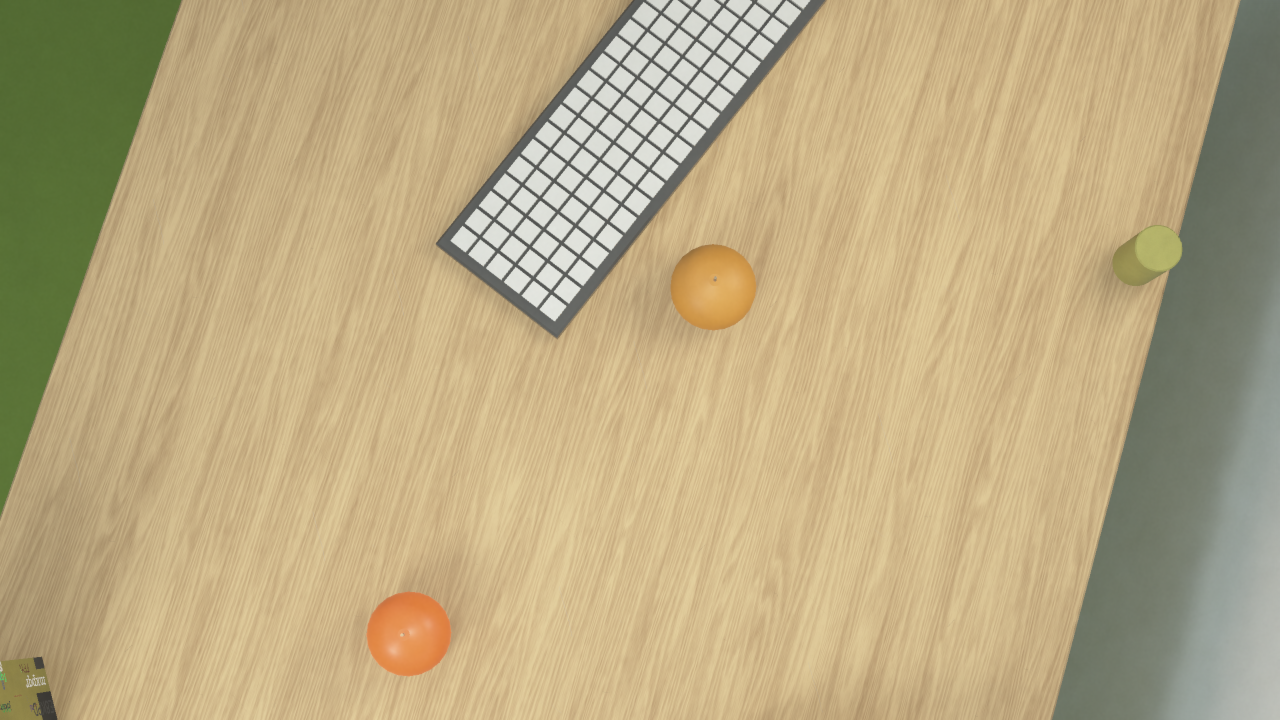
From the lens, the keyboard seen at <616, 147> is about 4.6 feet away.
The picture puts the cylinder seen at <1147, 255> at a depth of 4.4 feet.
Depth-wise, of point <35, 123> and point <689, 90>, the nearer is point <689, 90>.
